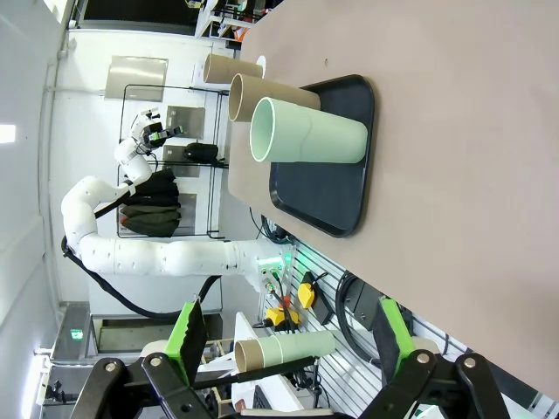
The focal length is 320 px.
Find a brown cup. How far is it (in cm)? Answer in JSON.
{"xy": [249, 89], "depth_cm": 49.0}
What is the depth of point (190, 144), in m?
3.959
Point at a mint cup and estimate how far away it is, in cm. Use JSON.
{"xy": [290, 133], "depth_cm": 38.2}
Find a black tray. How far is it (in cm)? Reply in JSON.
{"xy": [323, 194], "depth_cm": 56.4}
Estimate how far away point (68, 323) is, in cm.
419.0
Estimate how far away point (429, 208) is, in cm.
35.3
